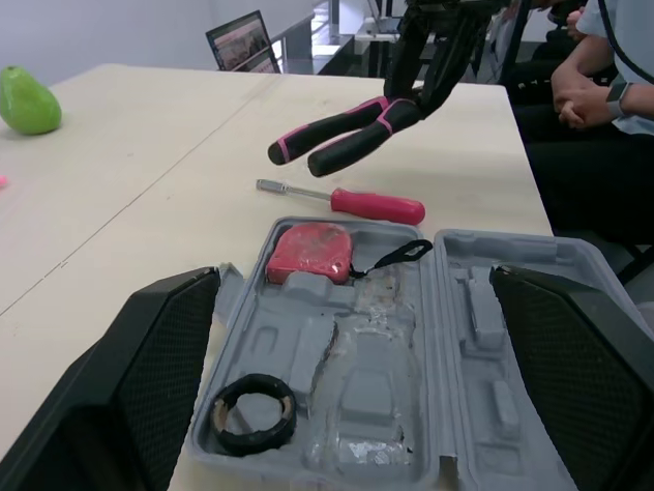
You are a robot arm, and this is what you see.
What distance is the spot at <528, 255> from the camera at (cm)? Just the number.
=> 30.6
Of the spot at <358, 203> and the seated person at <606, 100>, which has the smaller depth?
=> spot at <358, 203>
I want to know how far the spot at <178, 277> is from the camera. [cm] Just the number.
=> 8.6
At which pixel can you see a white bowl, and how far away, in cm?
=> Not in this picture.
